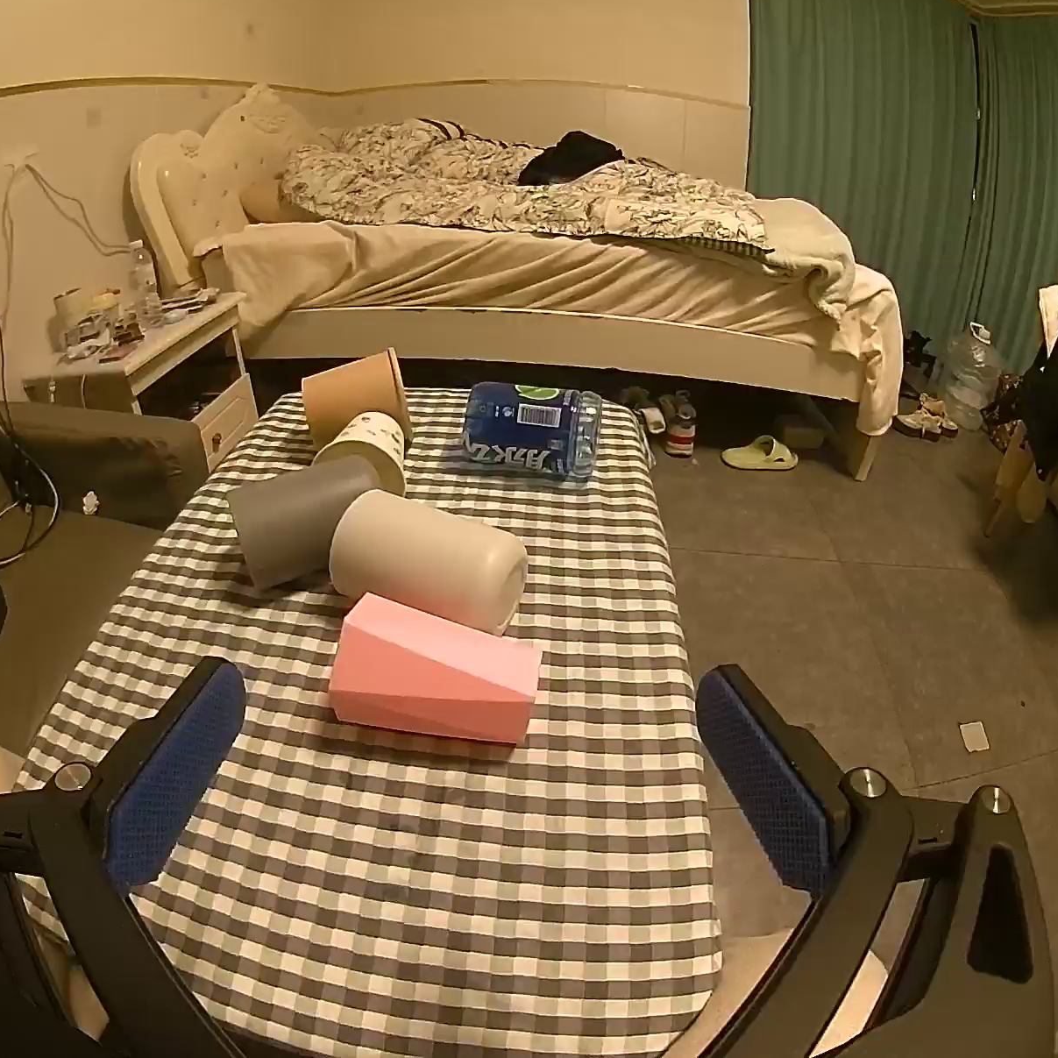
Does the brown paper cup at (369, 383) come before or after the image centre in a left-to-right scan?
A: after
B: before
B

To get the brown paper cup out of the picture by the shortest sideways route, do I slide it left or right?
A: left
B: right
A

